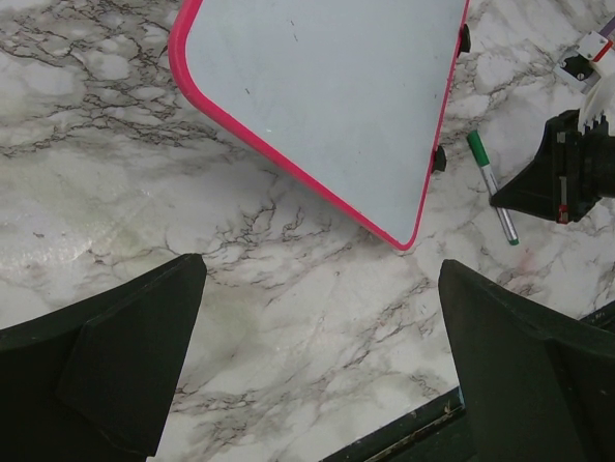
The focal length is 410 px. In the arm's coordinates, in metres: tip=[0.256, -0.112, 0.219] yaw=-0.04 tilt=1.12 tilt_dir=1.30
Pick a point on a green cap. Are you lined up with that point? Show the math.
Green cap: pixel (477, 148)
Where the gripper would land if lowered straight down: (220, 284)
Gap right in the image ≈ 0.277 m
Gap up in the image ≈ 0.156 m
Image right, in the arm's axes = (cos(yaw), sin(yaw)) = (cos(-0.04), sin(-0.04)) = (0.999, -0.040)
Image up, in the arm's axes = (-sin(yaw), cos(yaw)) = (0.040, 0.999)
Move = gap right · image right + gap up · image up = 0.277 · (0.999, -0.040) + 0.156 · (0.040, 0.999) = (0.283, 0.145) m
Goal = tip + move = (0.256, -0.112) + (0.283, 0.145) = (0.539, 0.033) m
Length of the move = √(0.283² + 0.145²) = 0.318 m
Lined up (within 0.02 m)? 0.318 ≥ 0.02, so no
